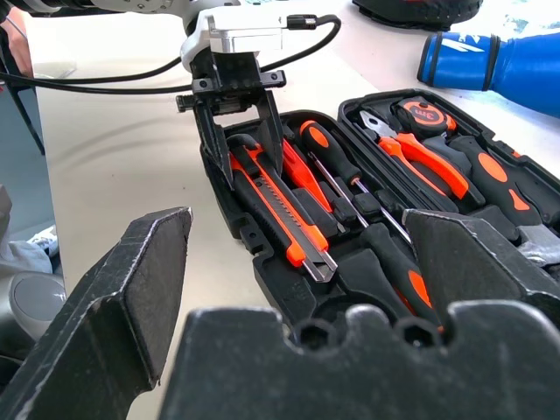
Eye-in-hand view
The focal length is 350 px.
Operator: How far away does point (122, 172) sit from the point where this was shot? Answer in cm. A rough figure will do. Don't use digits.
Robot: Thirty centimetres
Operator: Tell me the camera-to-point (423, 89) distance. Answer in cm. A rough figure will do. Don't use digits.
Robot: Thirty-eight centimetres
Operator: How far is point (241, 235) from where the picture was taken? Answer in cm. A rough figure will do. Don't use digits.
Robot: Twenty-four centimetres
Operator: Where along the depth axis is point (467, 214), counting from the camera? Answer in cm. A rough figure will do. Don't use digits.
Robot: Twenty-seven centimetres
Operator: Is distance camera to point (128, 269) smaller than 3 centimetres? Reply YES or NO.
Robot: NO
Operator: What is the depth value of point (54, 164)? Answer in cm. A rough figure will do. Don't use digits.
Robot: Thirty centimetres
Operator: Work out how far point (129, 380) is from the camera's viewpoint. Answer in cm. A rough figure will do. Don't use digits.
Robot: Six centimetres
